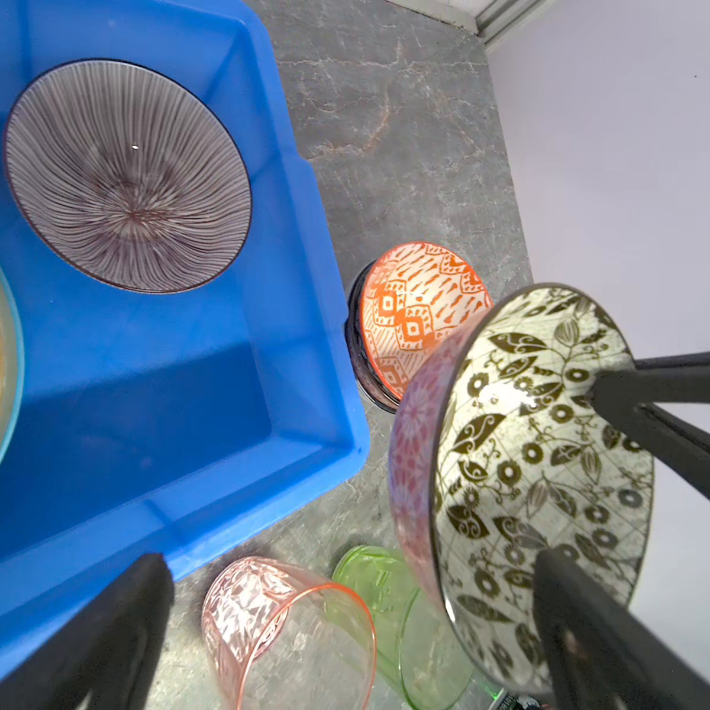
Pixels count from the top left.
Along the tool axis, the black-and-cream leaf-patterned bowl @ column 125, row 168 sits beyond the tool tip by 0.200m.
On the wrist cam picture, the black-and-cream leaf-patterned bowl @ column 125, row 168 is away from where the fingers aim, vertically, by 0.071m up.
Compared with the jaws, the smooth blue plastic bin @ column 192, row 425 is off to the left.
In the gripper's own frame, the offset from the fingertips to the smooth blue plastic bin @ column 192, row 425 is 0.097m left, 0.072m down and 0.154m forward.
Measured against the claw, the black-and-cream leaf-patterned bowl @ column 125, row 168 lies left.
